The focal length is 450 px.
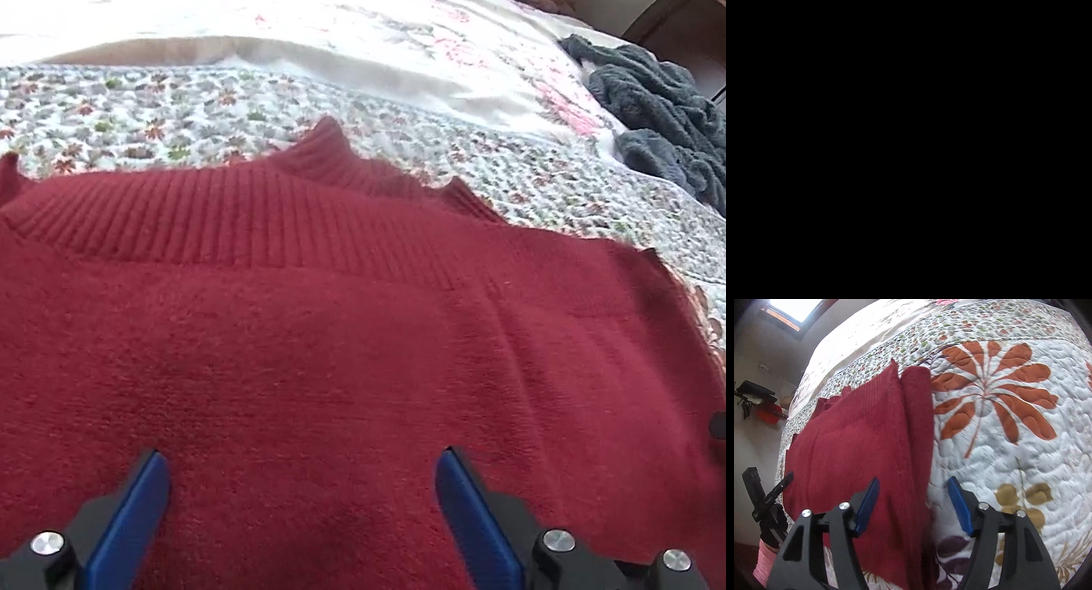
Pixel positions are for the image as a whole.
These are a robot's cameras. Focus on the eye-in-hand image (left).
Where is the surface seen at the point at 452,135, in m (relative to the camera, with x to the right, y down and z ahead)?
(0.085, -0.147, 0.389)

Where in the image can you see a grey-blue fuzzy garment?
(673,124)

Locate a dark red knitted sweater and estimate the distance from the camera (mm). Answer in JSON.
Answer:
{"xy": [266, 349], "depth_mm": 154}

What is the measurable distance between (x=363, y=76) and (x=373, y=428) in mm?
348

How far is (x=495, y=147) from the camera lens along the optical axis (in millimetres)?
417

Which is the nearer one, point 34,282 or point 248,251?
point 34,282

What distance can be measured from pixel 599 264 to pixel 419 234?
0.18m

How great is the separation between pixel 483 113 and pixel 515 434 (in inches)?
15.32

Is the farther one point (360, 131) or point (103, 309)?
point (360, 131)

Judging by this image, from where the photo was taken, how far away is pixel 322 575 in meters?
0.11

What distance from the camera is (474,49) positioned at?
1.928 ft

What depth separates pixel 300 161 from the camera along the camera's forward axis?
237 millimetres

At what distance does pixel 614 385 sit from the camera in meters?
0.24

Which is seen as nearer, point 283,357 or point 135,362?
point 135,362

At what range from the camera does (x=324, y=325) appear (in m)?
0.17

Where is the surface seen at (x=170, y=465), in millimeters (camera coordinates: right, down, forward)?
(-57, 51, 117)

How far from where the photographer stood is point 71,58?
26.2 centimetres

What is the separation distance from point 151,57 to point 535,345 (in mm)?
345

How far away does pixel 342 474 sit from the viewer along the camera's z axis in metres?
0.14
